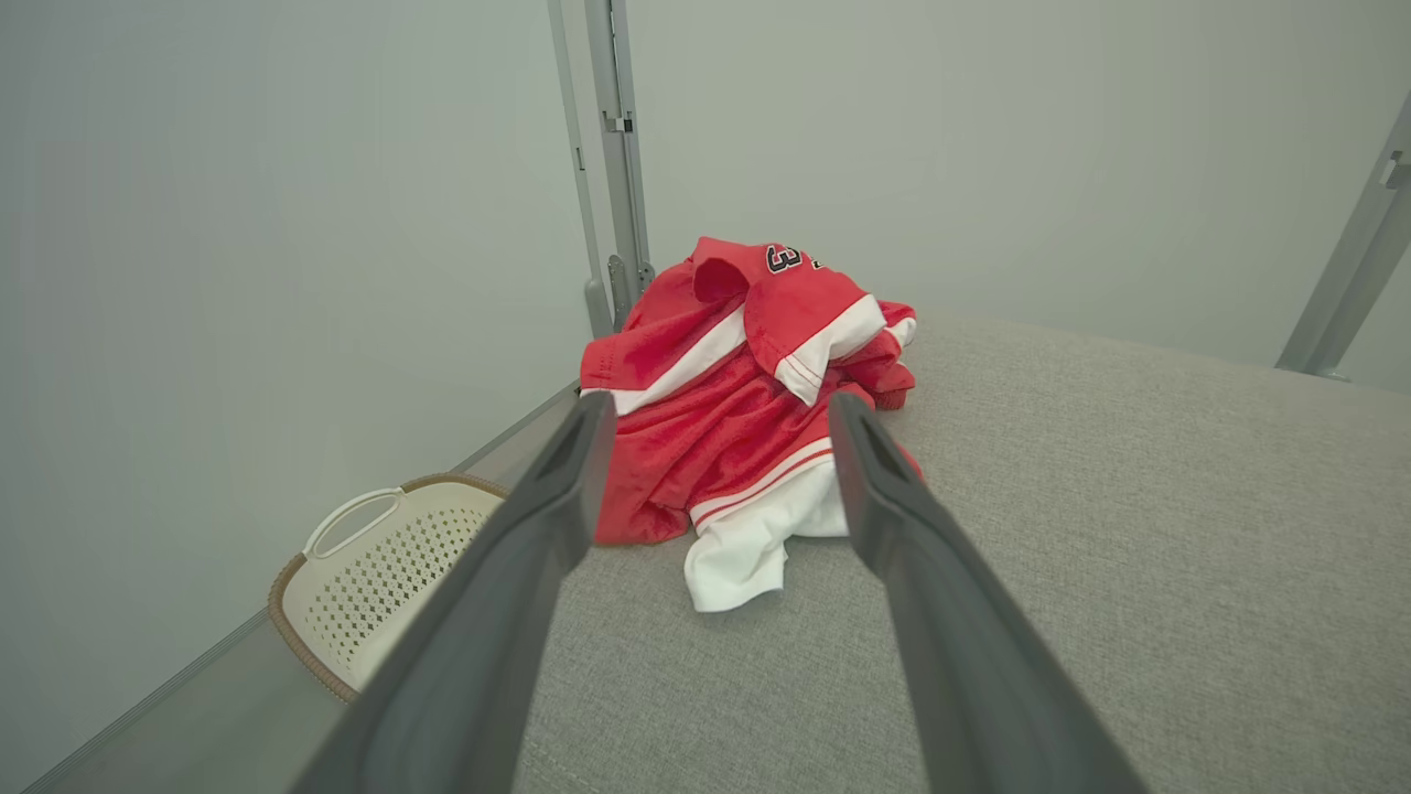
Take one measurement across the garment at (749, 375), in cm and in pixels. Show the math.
Real size ≈ 19.2 cm
Edge pixels: (665, 540), (810, 257)
Size in pixels = √((810 − 665)² + (540 − 257)²) = 318 px
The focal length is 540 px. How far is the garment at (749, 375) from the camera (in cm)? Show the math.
Distance = focal length × real size / size in pixels = 540 × 19.2 / 318 = 32.6 cm
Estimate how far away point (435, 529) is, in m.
0.668
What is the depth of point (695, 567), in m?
0.262
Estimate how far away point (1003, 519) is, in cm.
29.1
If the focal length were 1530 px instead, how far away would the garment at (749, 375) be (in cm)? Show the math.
Distance = focal length × real size / size in pixels = 1530 × 19.2 / 318 = 92.4 cm
